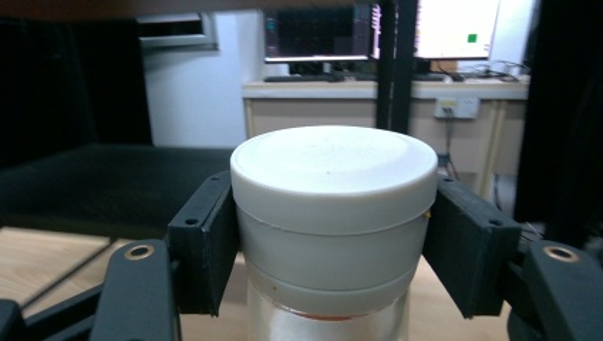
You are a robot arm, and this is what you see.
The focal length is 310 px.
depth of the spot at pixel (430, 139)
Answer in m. 1.321 metres.
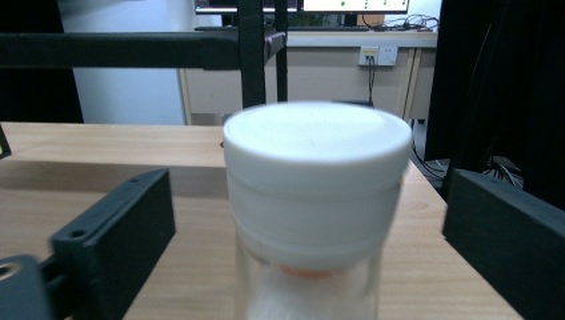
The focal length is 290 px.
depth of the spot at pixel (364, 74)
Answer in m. 1.305 metres.
